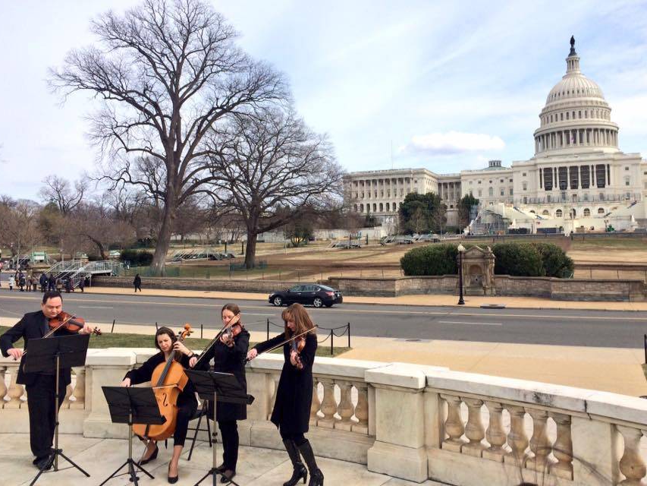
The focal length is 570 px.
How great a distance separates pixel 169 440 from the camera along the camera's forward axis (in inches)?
273

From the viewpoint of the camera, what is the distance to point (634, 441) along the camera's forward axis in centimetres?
440

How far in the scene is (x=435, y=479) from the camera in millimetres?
5586

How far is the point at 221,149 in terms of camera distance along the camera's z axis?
42.8 metres

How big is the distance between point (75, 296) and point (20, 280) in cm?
1021

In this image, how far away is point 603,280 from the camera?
2984 centimetres

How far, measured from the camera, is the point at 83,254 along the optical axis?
73820 millimetres

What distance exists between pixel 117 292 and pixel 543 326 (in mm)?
29264

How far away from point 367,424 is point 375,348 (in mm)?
11038

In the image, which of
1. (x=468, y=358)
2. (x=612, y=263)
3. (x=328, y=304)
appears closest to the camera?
(x=468, y=358)

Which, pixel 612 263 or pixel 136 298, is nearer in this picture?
pixel 136 298

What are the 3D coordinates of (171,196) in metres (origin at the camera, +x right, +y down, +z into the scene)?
(-11.51, -3.52, 43.04)

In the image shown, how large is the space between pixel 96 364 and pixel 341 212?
137ft

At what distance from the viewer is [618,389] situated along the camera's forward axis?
36.6 feet

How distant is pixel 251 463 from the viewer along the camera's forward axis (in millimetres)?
6152

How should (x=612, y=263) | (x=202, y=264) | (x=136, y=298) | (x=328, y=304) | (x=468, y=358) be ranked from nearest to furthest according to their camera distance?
1. (x=468, y=358)
2. (x=328, y=304)
3. (x=136, y=298)
4. (x=612, y=263)
5. (x=202, y=264)

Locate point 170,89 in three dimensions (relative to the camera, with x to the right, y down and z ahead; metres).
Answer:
(-11.47, -11.50, 42.67)

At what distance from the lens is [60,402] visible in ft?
20.5

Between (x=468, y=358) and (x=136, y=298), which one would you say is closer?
(x=468, y=358)

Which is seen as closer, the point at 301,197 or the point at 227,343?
the point at 227,343

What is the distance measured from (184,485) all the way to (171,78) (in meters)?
41.1

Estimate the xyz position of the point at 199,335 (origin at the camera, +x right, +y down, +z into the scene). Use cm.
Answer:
(-432, 320, 1977)

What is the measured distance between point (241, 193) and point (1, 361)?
38.5 metres
